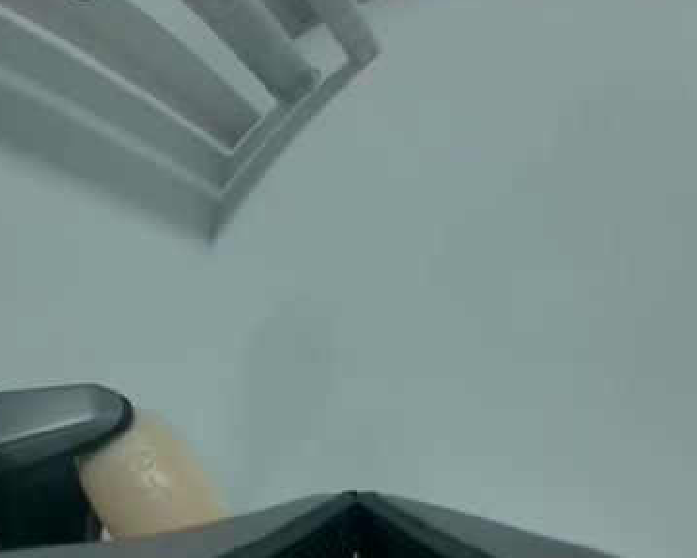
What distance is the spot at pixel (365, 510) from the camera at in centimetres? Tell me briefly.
I'd estimate 7.8cm.

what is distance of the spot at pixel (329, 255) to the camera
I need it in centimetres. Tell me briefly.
It's about 51.5cm away.

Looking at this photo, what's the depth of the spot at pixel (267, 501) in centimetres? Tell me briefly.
The depth is 39.8cm.

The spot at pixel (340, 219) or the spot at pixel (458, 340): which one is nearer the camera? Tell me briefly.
Closer: the spot at pixel (458, 340)

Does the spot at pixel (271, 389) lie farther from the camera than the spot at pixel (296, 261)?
No.

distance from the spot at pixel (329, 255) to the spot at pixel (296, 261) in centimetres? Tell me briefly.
Just about 7.4cm.

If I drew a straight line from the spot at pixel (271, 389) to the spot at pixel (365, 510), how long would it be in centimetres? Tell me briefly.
Around 43.9cm, point to point.

